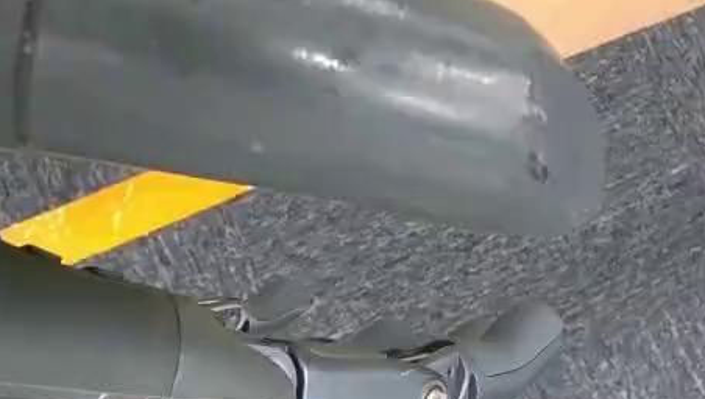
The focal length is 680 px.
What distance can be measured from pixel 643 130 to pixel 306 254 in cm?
40.1

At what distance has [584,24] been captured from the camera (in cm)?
58.7

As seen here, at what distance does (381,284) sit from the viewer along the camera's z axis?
0.71 meters

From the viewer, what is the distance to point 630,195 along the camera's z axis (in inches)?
29.04

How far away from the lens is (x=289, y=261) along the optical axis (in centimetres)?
70.4

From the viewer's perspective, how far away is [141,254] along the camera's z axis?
69.3 cm

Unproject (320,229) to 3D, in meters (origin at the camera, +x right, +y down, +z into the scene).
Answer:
(-0.032, 0.030, 0.707)

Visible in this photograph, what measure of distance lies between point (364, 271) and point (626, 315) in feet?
0.95

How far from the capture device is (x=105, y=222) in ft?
2.28

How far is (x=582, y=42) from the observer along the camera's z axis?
68.9cm

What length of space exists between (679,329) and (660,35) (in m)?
0.33

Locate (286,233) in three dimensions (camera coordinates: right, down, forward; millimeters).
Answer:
(-67, 33, 705)

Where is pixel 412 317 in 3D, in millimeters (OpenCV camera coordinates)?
(64, 122, 711)

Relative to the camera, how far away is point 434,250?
71.6 centimetres

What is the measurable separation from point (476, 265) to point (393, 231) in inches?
3.78

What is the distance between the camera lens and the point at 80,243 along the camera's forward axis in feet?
2.27

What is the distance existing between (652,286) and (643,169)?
12.9 cm
